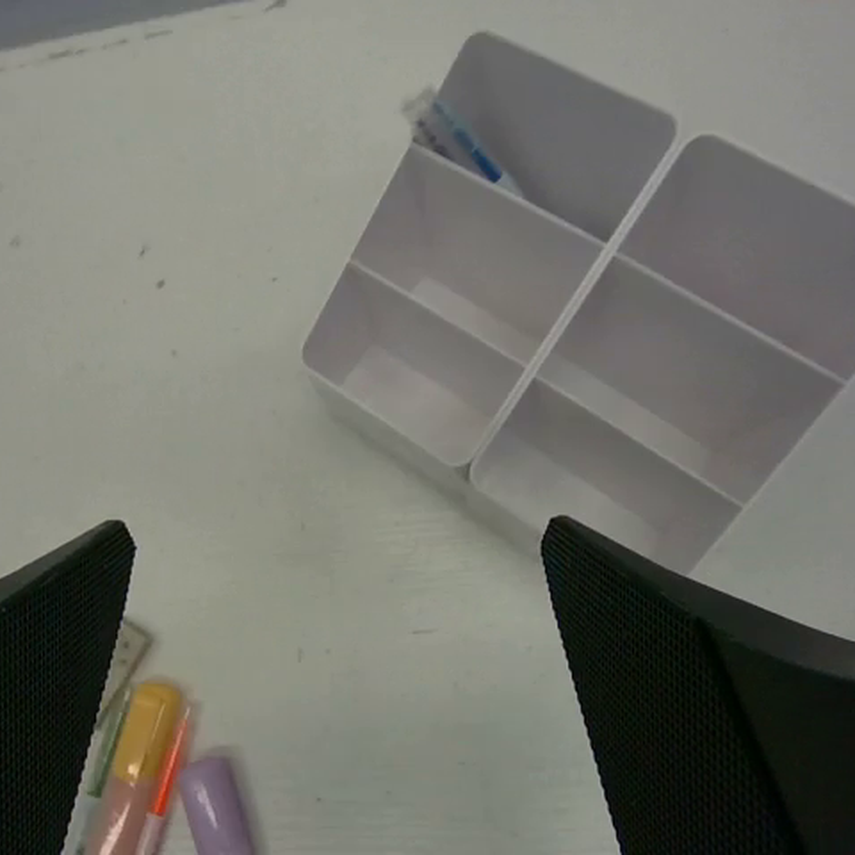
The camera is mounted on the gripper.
In this image, how far are the gripper's fingertips from the thin orange pen?
Answer:
27.1 centimeters
